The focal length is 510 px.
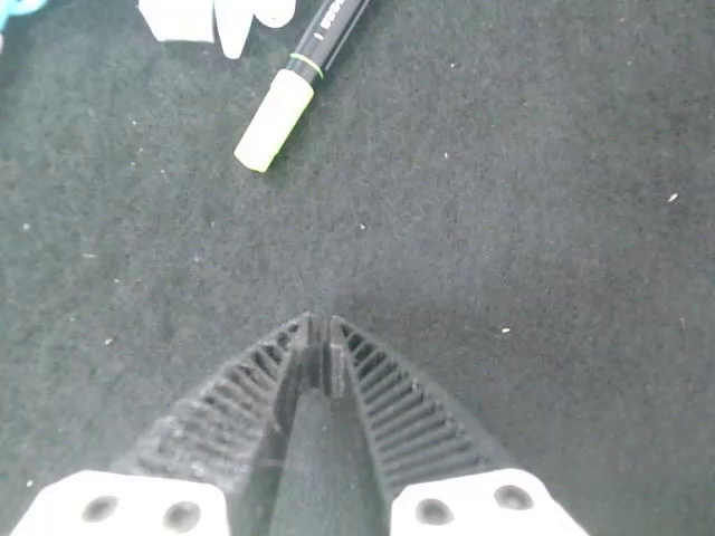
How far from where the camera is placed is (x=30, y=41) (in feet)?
0.464

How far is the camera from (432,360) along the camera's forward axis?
0.138 metres

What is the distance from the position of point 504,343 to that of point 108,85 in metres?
0.130

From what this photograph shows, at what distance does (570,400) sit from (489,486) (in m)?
0.073

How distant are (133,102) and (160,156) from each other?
0.017 meters

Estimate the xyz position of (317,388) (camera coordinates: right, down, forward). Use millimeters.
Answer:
(-8, 31, 125)

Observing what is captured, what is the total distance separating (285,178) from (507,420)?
0.294 ft

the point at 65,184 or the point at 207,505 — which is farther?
the point at 65,184

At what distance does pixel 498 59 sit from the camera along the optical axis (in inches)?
5.54

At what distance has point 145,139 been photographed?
14.0cm

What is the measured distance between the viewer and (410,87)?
140 millimetres

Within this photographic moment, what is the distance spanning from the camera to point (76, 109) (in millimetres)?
141

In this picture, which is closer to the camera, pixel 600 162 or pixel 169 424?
pixel 169 424

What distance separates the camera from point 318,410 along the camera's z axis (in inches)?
5.34

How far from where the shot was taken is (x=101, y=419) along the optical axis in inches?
5.44

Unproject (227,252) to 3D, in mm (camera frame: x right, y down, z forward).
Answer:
(-34, -2, 139)

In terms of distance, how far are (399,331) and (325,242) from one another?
3.1 centimetres

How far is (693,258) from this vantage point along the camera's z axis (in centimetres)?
13.9

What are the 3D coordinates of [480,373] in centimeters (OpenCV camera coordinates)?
(3.5, 3.0, 13.8)

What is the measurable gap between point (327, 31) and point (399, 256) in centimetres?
6.2

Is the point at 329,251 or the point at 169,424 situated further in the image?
the point at 329,251
